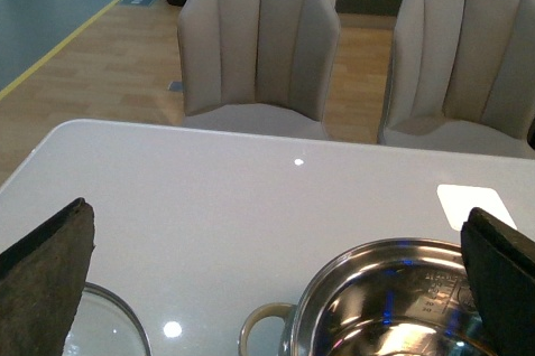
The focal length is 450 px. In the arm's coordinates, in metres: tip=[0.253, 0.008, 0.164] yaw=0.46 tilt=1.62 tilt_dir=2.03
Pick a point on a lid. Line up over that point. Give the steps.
Lid: at (107, 349)
Going straight down, the gripper lands: below the image
Error right in the image ≈ -0.127 m
Error up in the image ≈ 0.216 m
Image right, in the arm's axes = (cos(yaw), sin(yaw)) = (cos(0.46), sin(0.46)) = (0.896, 0.444)
Image up, in the arm's axes = (-sin(yaw), cos(yaw)) = (-0.444, 0.896)
Move = error right × image right + error up × image up = -0.127 × (0.896, 0.444) + 0.216 × (-0.444, 0.896) = (-0.210, 0.137) m
Target = tip + move = (0.253, 0.008) + (-0.210, 0.137) = (0.043, 0.145) m
Distance to move = √((-0.210)² + 0.137²) = 0.251 m
Lined up to begin with (within 0.02 m)? 0.251 ≥ 0.02, so no
